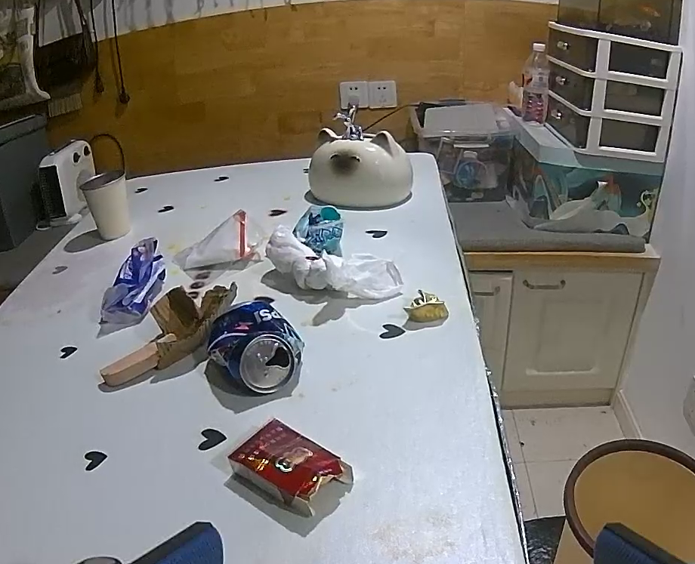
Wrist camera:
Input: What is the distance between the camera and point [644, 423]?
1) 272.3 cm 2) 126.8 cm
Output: 2
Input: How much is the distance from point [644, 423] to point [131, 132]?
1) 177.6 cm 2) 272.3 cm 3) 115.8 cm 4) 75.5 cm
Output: 1
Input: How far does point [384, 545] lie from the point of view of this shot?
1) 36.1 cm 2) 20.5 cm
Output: 1
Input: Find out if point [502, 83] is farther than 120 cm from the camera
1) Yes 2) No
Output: 1
